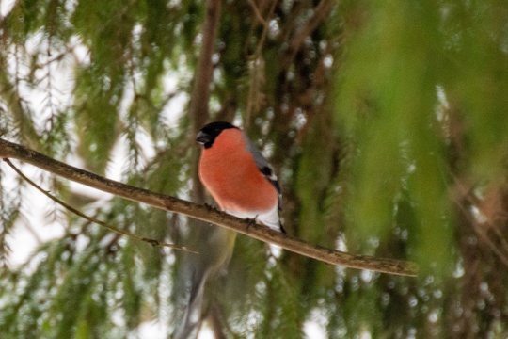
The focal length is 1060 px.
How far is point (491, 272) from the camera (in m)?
1.094
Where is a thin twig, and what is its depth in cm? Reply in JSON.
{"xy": [92, 218], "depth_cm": 94.2}
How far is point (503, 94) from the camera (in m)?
0.601
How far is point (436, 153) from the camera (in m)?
0.614
